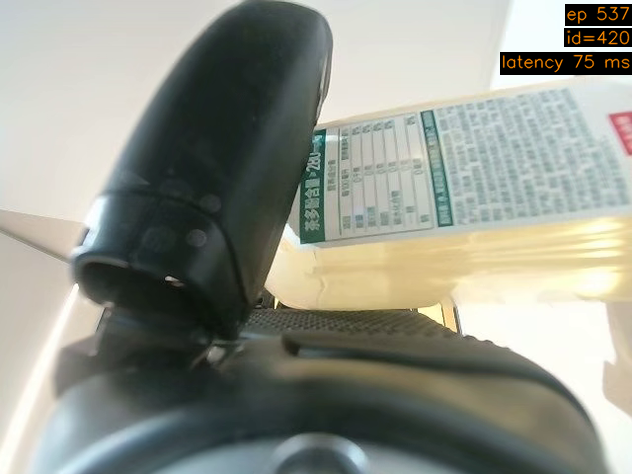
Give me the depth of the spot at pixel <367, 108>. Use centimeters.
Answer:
26.1
